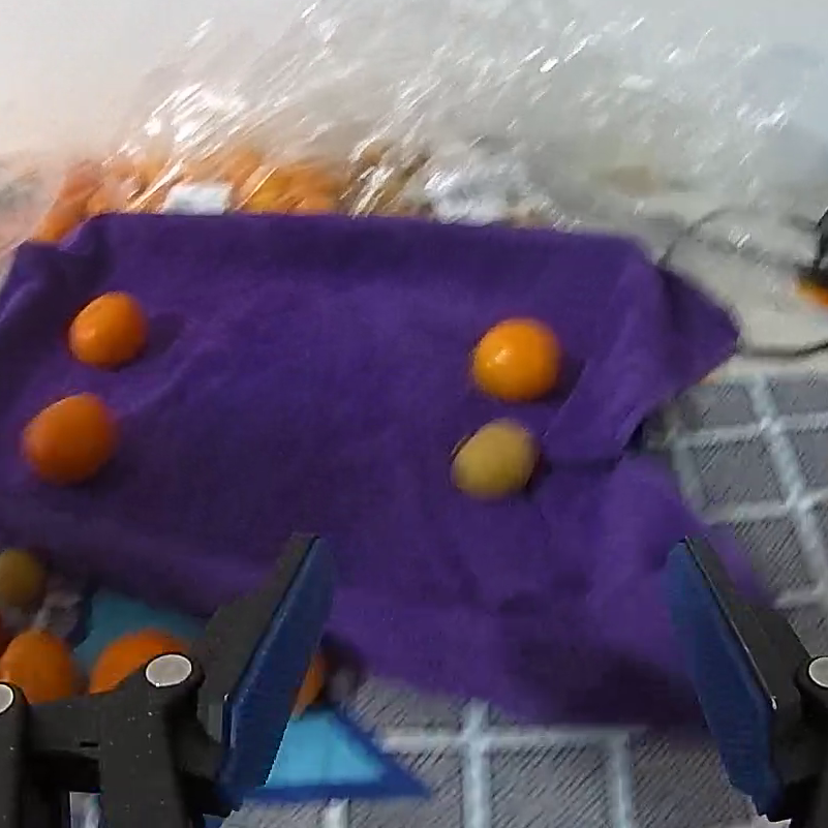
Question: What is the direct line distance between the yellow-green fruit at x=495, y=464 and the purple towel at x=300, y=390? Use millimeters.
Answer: Straight line: 104 millimeters.

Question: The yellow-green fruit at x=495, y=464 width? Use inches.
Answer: 1 inch wide.

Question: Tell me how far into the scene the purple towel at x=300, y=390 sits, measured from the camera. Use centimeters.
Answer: The purple towel at x=300, y=390 sits about 27 centimeters away.

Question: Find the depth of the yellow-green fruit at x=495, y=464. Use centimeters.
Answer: The yellow-green fruit at x=495, y=464 sits about 22 centimeters away.

